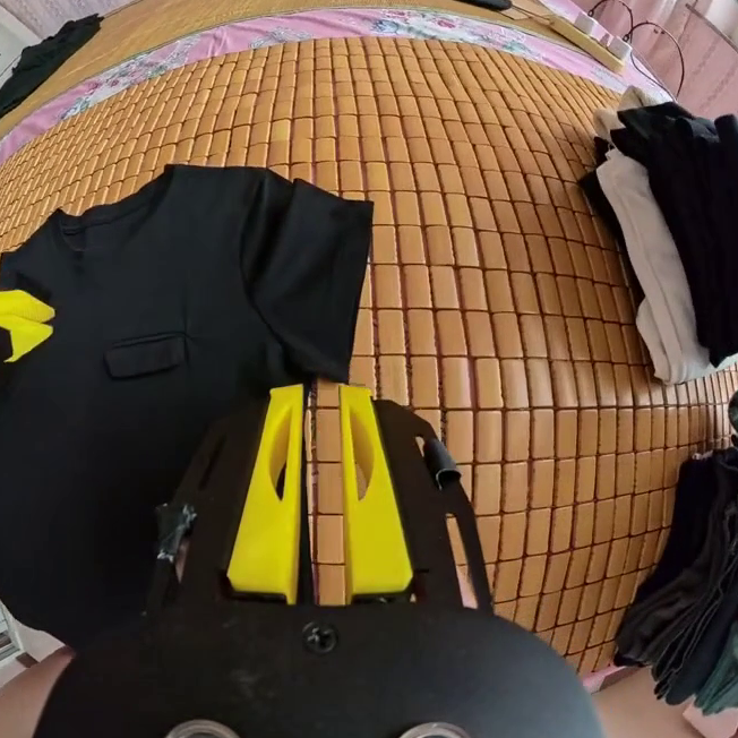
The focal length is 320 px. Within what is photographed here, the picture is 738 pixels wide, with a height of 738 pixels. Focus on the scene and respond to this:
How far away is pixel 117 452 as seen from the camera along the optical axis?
22.1cm

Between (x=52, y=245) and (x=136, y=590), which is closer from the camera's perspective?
(x=136, y=590)

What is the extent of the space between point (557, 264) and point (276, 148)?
1.001ft

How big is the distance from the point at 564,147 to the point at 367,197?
0.895 feet

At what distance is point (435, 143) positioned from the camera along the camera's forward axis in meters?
0.293

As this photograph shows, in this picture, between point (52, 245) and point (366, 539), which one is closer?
point (366, 539)

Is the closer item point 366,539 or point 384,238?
point 366,539

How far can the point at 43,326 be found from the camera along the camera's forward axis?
0.231 meters

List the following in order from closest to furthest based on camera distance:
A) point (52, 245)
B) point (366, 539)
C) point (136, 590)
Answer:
point (366, 539) → point (136, 590) → point (52, 245)

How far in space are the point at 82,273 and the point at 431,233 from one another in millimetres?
376

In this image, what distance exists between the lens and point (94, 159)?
29.3 centimetres

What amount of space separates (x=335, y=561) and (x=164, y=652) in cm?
20.9

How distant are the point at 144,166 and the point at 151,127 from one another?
8.9 centimetres

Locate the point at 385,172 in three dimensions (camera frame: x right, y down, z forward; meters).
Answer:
(0.021, -0.193, 0.283)

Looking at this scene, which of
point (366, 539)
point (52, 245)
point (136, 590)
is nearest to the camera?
point (366, 539)

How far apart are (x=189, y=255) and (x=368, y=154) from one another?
0.673ft

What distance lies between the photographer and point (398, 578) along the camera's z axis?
0.186 ft

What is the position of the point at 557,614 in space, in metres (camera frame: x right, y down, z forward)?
(0.183, 0.216, 0.211)

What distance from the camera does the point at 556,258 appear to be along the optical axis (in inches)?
10.62

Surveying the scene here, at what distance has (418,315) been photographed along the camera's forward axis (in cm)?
25.6

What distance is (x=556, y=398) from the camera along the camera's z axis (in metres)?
0.244

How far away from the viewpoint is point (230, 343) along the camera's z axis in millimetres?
243

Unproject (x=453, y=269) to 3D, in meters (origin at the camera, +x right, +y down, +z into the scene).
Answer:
(0.074, -0.085, 0.265)
